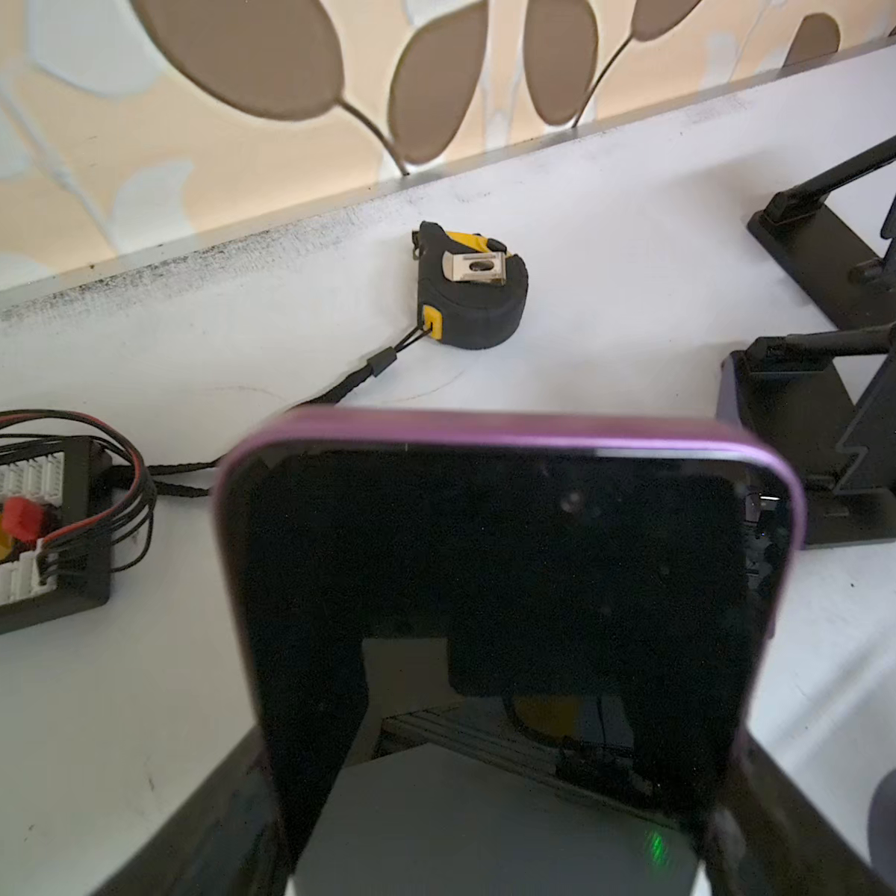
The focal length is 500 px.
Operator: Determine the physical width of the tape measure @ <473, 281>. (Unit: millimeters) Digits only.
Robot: 59
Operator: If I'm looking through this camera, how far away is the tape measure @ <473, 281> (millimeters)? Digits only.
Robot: 269
